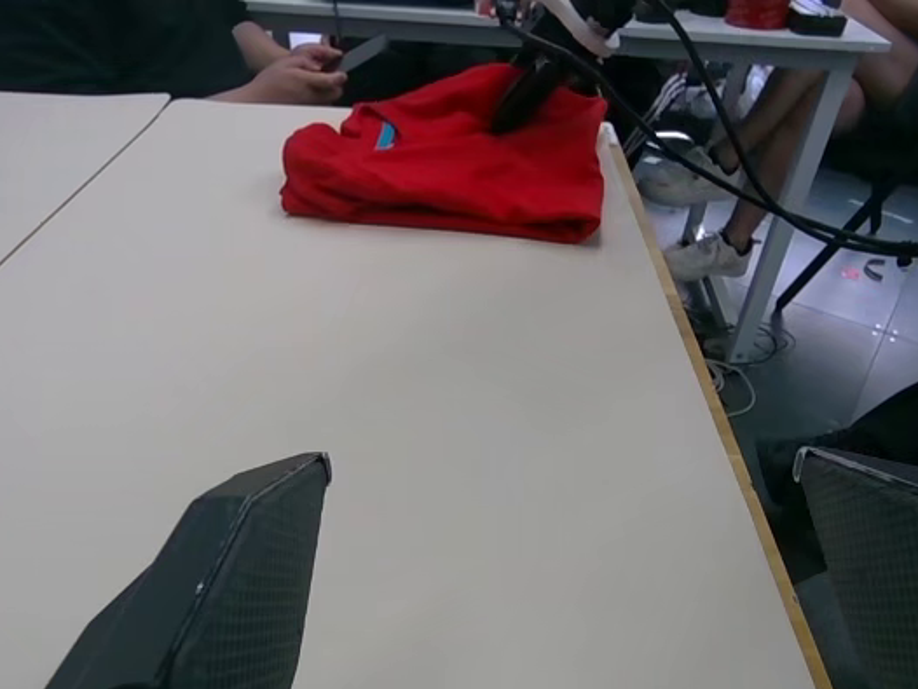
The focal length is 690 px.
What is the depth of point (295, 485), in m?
0.086
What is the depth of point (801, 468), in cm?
10.3
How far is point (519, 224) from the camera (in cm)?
44.0
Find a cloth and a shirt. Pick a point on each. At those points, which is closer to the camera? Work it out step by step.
Cloth: pixel (412, 161), depth ~ 46.6 cm
Shirt: pixel (171, 47), depth ~ 84.9 cm
Compare the depths: 46.6 < 84.9
Closer: cloth
